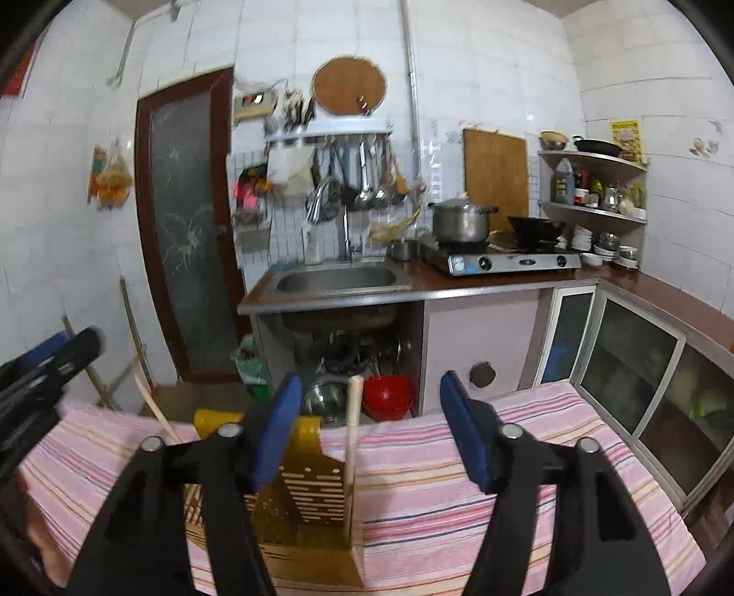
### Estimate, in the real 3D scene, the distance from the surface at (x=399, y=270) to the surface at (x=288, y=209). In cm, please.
62.5 cm

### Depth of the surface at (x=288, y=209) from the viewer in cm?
128.8 cm

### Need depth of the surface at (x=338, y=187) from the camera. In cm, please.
116.5 cm

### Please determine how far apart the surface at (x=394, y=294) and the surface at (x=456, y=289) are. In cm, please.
21.4 cm

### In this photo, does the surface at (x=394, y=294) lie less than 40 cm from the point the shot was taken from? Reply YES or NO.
NO

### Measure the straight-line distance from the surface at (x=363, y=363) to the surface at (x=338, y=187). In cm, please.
84.7 cm

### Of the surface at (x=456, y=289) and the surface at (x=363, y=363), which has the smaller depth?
the surface at (x=456, y=289)

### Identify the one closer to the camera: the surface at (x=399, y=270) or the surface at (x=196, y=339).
the surface at (x=399, y=270)

